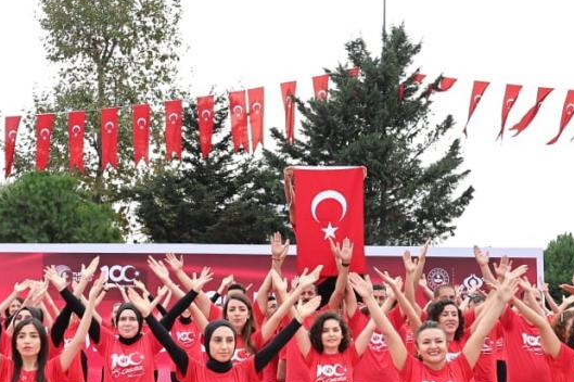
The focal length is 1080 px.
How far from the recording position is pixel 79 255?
1657 cm

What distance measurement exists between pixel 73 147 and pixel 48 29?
17.9m

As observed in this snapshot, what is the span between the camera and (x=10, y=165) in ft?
61.6

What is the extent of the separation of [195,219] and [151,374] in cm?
2632

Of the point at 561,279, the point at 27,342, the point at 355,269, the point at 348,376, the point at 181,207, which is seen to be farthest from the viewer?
the point at 561,279

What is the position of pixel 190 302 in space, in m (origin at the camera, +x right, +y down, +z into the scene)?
(-0.65, 0.75, 7.24)

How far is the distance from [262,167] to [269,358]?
93.5 ft

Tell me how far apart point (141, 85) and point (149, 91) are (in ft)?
1.17

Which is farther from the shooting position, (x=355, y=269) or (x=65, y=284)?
(x=355, y=269)

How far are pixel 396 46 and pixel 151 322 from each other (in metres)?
31.9

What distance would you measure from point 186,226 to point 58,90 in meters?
7.25

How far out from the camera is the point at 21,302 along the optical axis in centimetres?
979

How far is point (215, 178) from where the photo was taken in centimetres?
3415

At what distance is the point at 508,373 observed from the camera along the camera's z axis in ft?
32.7

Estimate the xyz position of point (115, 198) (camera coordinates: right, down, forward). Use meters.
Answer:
(-5.74, 0.24, 36.05)

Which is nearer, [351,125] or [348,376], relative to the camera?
[348,376]

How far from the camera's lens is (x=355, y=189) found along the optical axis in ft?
32.2

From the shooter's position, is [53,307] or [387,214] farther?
[387,214]

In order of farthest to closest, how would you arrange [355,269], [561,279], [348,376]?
[561,279], [355,269], [348,376]

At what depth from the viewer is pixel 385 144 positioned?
34.9 meters

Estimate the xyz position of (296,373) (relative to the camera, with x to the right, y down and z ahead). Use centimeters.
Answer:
(8, 152, 900)

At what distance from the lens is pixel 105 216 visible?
100 feet

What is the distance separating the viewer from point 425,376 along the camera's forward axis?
6765 mm
